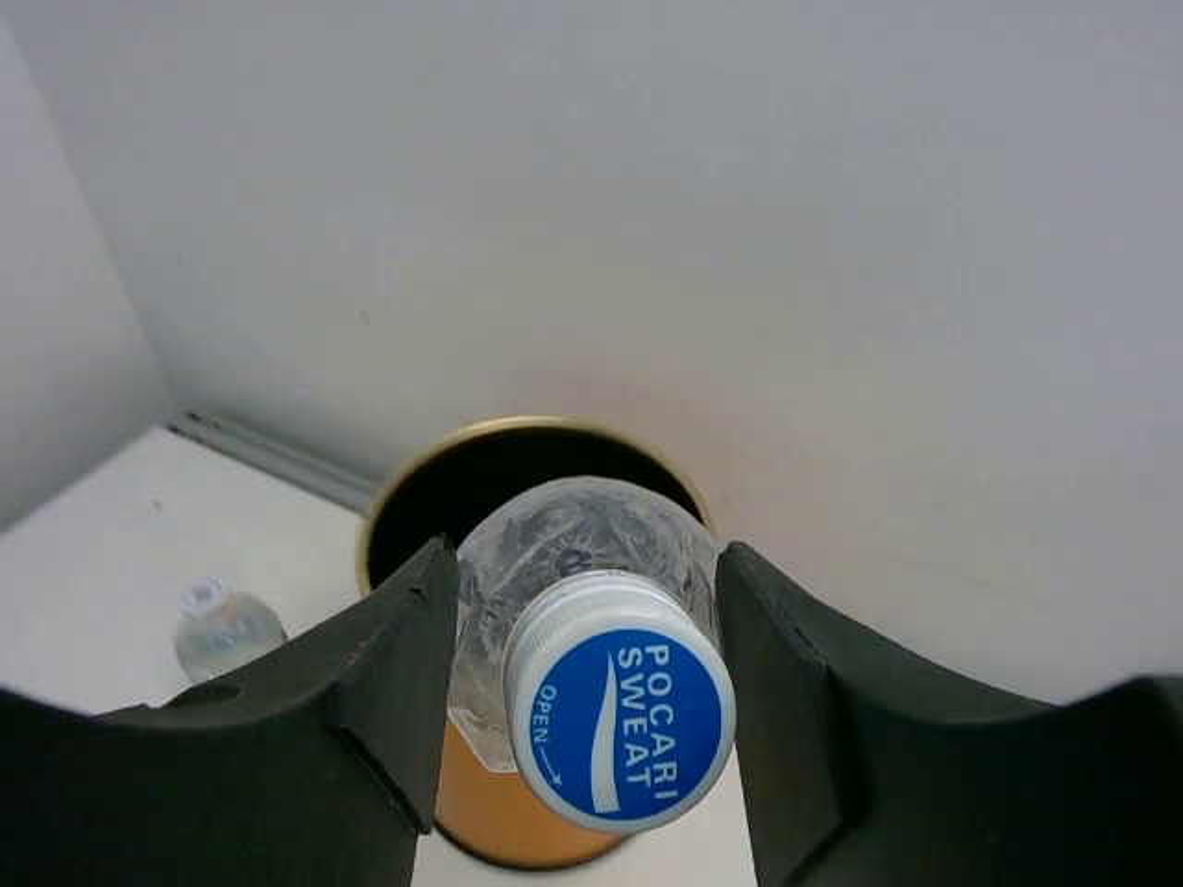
The physical width of the blue label located at [625, 716] comes out to one inch.
Seen from the camera, the white-capped bottle located at [588, 688] lies at a depth of four inches.
The blue label located at [625, 716] is at a depth of four inches.
